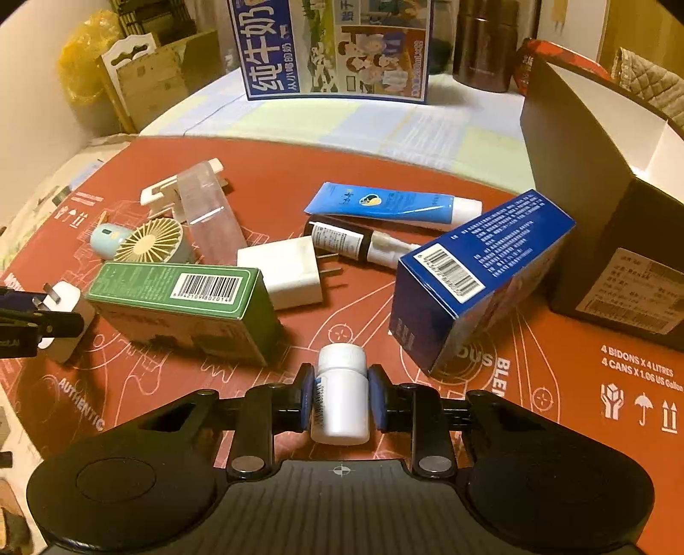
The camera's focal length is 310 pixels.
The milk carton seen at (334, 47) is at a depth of 33.7 centimetres.
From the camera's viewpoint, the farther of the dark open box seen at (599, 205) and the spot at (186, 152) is the spot at (186, 152).
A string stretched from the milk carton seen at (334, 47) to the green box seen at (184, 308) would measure 39.8 centimetres.
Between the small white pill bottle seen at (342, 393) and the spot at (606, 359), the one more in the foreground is the small white pill bottle seen at (342, 393).
